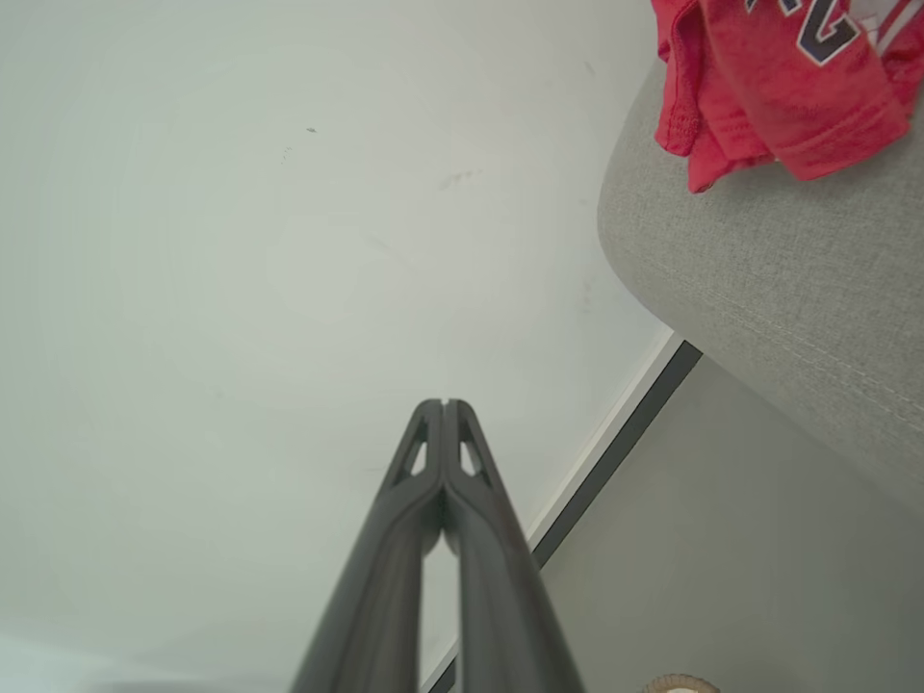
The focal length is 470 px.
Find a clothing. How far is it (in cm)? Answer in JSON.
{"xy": [784, 82], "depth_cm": 16.4}
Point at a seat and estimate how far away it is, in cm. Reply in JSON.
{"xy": [875, 288], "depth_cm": 17.1}
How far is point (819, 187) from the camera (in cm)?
19.6
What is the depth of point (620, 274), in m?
0.416
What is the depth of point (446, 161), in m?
0.525
